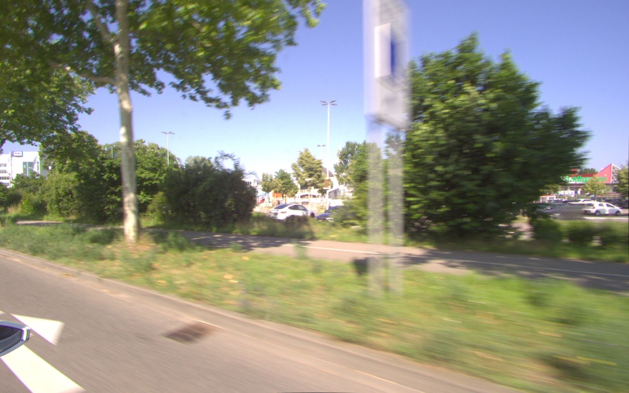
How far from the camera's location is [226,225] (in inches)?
691

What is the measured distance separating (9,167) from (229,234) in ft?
265

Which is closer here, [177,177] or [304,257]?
[304,257]

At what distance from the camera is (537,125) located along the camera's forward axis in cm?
979

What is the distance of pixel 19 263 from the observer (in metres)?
7.78

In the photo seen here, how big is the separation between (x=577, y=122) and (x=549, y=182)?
198cm

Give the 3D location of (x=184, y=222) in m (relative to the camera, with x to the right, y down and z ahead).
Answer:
(-8.06, 1.19, 19.89)

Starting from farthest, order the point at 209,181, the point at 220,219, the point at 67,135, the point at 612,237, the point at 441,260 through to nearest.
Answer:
the point at 67,135 > the point at 209,181 > the point at 220,219 > the point at 612,237 > the point at 441,260

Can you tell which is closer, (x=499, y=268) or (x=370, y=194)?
(x=499, y=268)

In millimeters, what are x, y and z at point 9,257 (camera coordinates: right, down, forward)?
(-8358, 1448, 8803)

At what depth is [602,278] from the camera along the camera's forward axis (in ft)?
20.1

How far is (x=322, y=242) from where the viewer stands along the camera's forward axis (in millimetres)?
11981

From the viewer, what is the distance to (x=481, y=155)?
1014 centimetres

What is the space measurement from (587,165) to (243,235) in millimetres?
12264

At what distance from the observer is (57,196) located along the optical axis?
29.2 metres

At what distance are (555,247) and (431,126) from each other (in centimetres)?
492

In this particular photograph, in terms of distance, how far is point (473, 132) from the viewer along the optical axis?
9.66 metres

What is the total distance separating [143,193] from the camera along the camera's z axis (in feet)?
76.8

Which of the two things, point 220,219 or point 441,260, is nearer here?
point 441,260

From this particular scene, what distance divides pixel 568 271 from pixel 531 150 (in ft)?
12.5

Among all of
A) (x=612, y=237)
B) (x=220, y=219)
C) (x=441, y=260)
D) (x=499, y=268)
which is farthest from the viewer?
(x=220, y=219)

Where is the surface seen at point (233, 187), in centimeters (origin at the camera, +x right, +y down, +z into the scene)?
(-440, -76, 1729)

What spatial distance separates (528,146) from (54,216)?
38086mm
